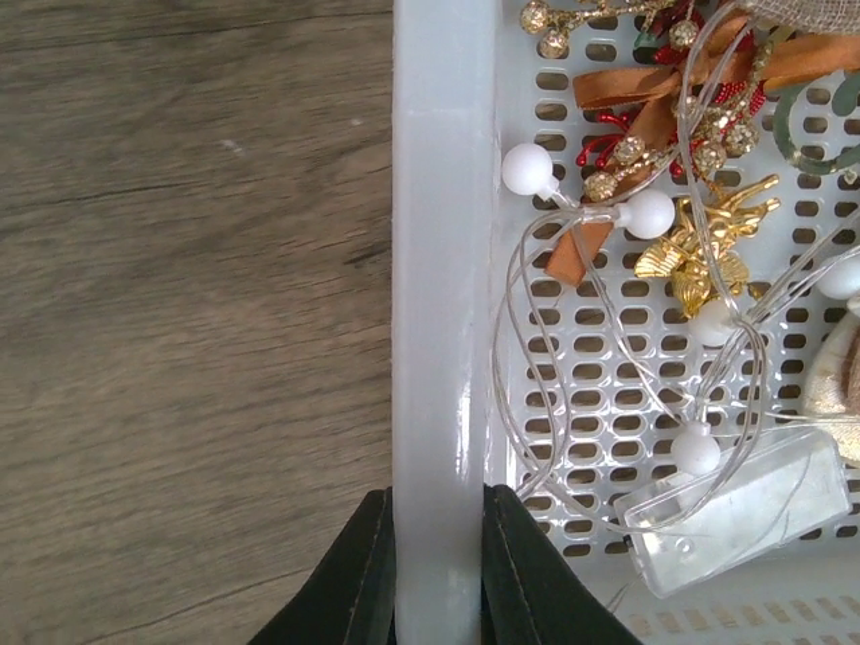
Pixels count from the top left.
<question>How broad is the small white bead at (x=527, y=167)? (in centimeters)</question>
<answer>1.5 cm</answer>
<question>Checking: how far is the small white bead at (x=527, y=167) from my camera right now? (in centimeters)</question>
<answer>16.1 cm</answer>
<question>what is distance of the white basket to the camera
(in centimeters)</question>
<answer>19.3 cm</answer>
